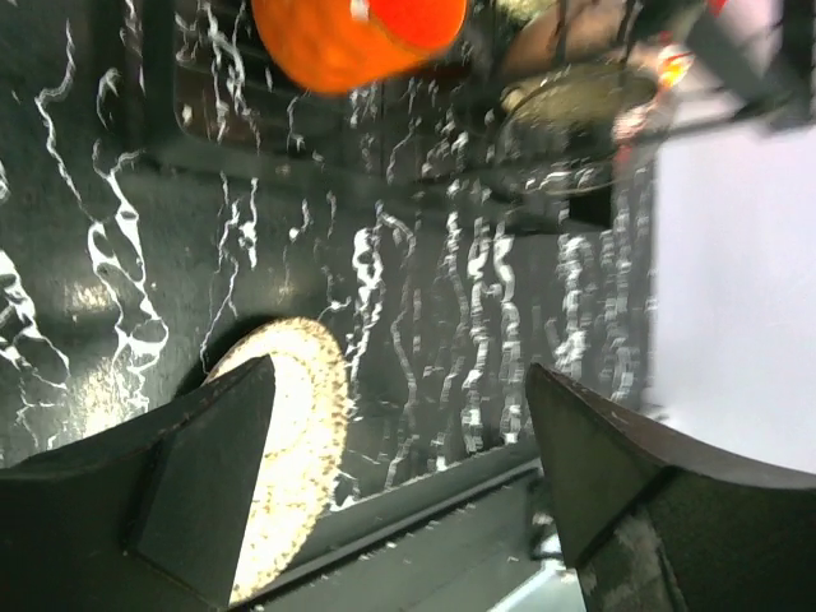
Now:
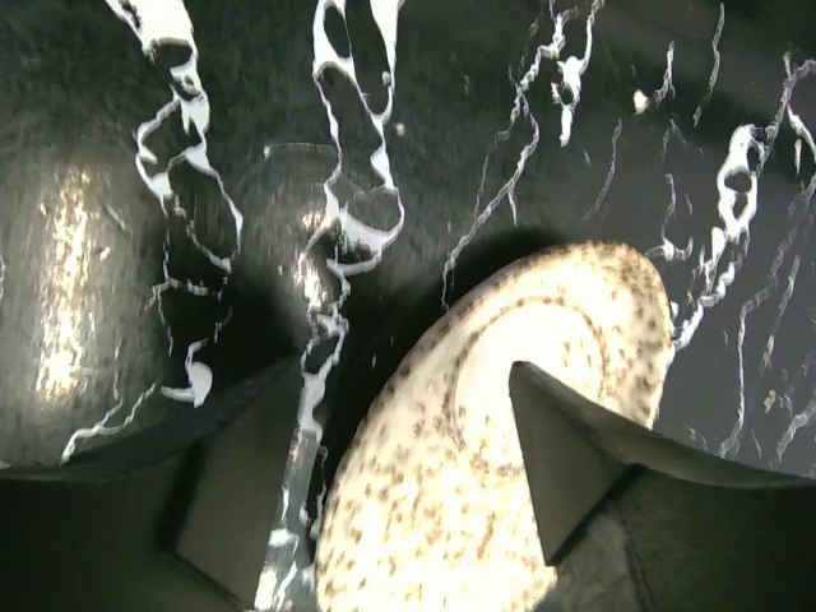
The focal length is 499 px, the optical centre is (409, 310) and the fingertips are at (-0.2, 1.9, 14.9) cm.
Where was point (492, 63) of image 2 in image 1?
[200, 237]
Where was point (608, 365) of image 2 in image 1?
[315, 379]
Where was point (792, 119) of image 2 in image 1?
[387, 220]
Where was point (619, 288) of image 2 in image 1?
[307, 337]
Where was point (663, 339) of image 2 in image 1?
[338, 358]
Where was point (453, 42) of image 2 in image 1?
[174, 233]
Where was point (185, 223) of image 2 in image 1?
[31, 370]
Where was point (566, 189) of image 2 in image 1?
[263, 290]
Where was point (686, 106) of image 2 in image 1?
[322, 229]
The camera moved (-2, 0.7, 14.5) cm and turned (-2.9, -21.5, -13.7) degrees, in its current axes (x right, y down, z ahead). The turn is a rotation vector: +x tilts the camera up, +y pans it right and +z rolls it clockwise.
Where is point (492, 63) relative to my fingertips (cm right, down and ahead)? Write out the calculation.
In image 1: (200, 237)
Lens distortion: small
Corrected for the turn = (200, 237) rotated by (2.9, 21.5, 13.7) degrees = (420, 194)
Parallax in y = 194 − 63 = 131 px
Pixels from centre = 194 − 310 = -116 px
Depth = (focal length × move down − pixels from centre × move ahead) ÷ parallax = (499 × 0.7 − (-116) × 14.5) ÷ 131 = (349.3 − (-1682)) ÷ 131 = 2031.3 ÷ 131 = 15.5 cm
Right of the camera = (x − centre x) × depth ÷ focal length = (492 − 409) × 15.5 ÷ 499 = 2.6 cm
Down from the camera = (y − centre y) × depth ÷ focal length = (63 − 310) × 15.5 ÷ 499 = -7.7 cm
From the fingertips = (right, down, depth) − fingertips = (2.6, -7.7, 15.5) − (-0.2, 1.9, 14.9) = (2.8, -9.6, 0.6) cm
If I closed now, would that point be between the fingertips? no
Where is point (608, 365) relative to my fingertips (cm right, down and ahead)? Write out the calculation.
In image 1: (315, 379)
Lens distortion: small
Corrected for the turn = (315, 379) rotated by (2.9, 21.5, 13.7) degrees = (492, 352)
Parallax in x = 492 − 608 = -116 px
Pixels from centre = 492 − 409 = 83 px
Depth = (focal length × move right − pixels from centre × move ahead) ÷ parallax = (499 × (-2) − 83 × 14.5) ÷ (-116) = (-998 − 1203.5) ÷ (-116) = -2201.5 ÷ (-116) = 19.0 cm
Right of the camera = (x − centre x) × depth ÷ focal length = (608 − 409) × 19.0 ÷ 499 = 7.6 cm
Down from the camera = (y − centre y) × depth ÷ focal length = (365 − 310) × 19.0 ÷ 499 = 2.1 cm
From the fingertips = (right, down, depth) − fingertips = (7.6, 2.1, 19.0) − (-0.2, 1.9, 14.9) = (7.8, 0.2, 4.1) cm
If I closed now, would that point be between the fingertips? no
